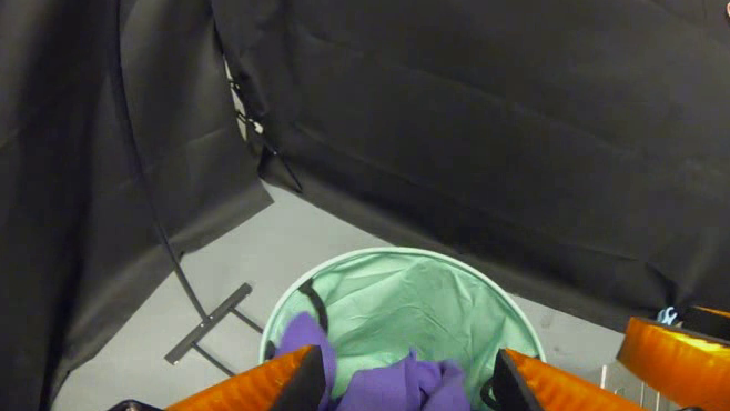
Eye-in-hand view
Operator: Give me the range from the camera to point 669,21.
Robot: About 0.369 m.
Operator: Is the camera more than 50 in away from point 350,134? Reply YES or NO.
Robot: NO.
